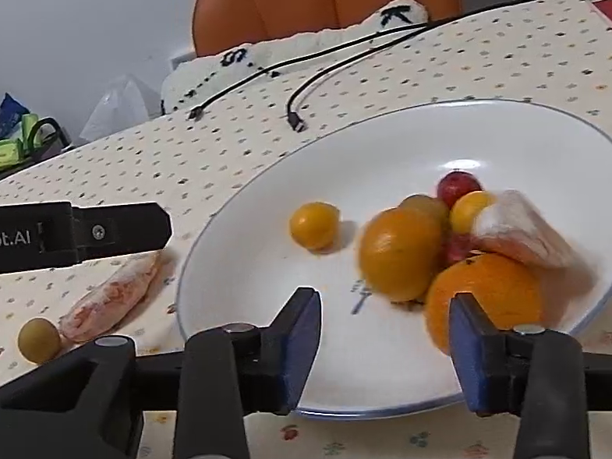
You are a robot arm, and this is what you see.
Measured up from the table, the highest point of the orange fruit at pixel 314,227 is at 3 cm.
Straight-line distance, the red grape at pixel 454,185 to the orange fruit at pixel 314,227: 7 cm.
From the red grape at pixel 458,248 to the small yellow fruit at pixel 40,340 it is 24 cm.
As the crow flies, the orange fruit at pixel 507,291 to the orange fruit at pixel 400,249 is 5 cm.
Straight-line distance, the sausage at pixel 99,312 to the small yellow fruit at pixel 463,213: 21 cm.
